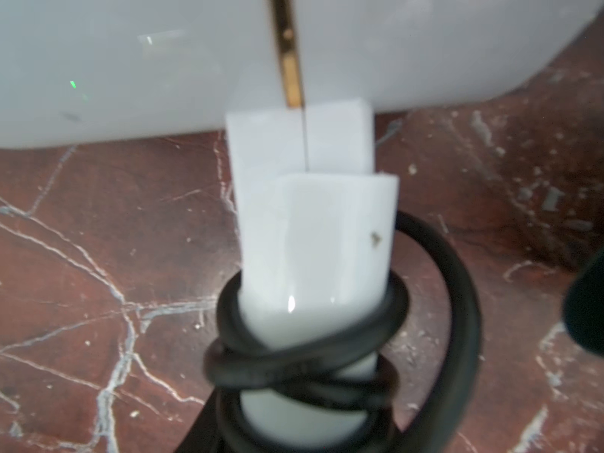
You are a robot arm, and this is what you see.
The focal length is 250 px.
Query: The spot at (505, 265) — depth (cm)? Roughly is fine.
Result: approx. 9 cm
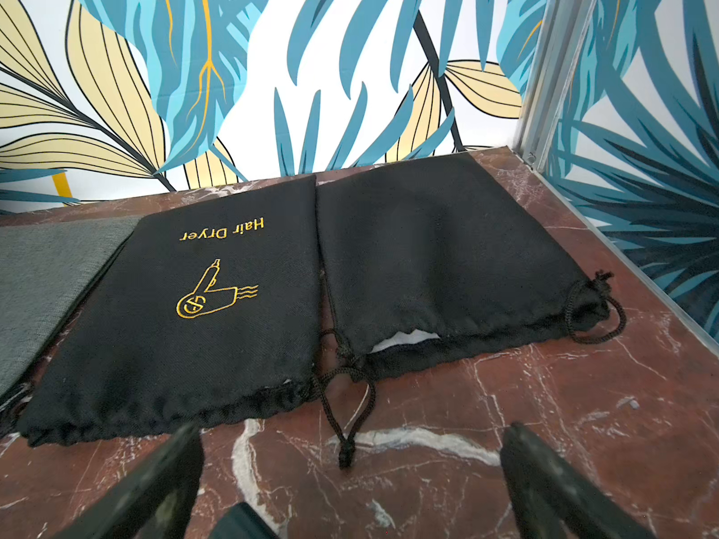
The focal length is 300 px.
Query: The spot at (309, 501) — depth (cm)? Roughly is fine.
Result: approx. 16 cm
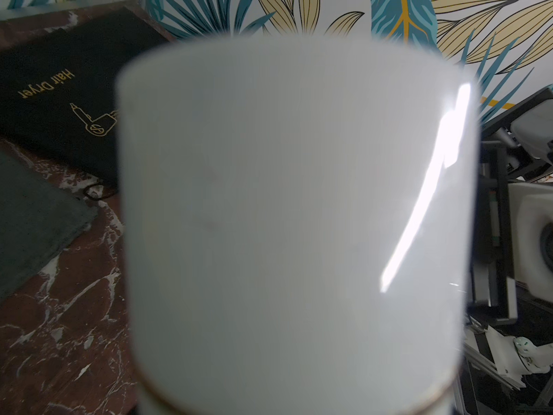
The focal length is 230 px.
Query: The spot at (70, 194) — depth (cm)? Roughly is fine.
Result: approx. 35 cm
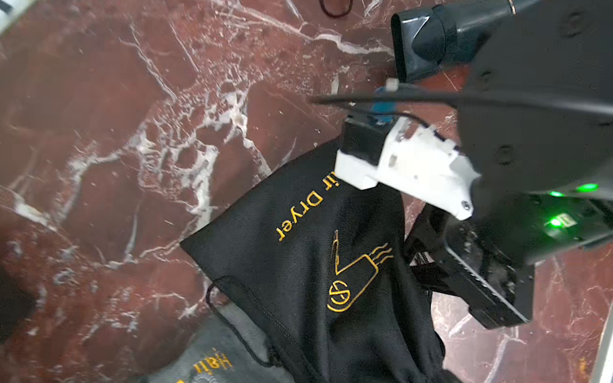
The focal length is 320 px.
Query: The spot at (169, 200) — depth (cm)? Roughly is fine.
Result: approx. 32 cm
